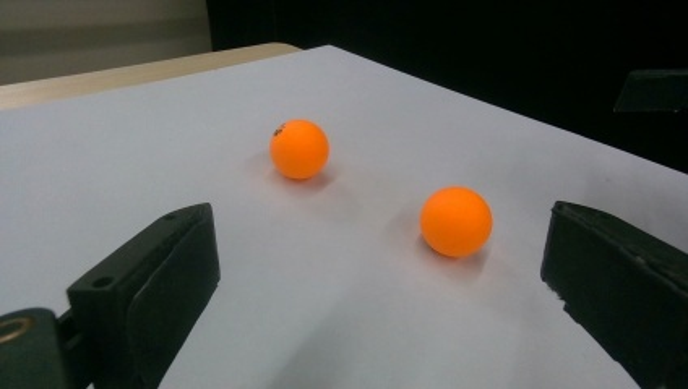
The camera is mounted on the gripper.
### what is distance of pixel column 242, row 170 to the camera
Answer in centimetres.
24.8 cm from the camera.

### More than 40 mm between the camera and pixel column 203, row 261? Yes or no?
yes

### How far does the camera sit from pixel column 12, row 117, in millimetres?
256 mm from the camera.

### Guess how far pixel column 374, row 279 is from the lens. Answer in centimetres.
Pixel column 374, row 279 sits about 18.8 cm away.

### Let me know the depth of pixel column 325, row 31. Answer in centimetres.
The depth is 108.7 cm.

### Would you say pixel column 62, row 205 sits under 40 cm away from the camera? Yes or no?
yes

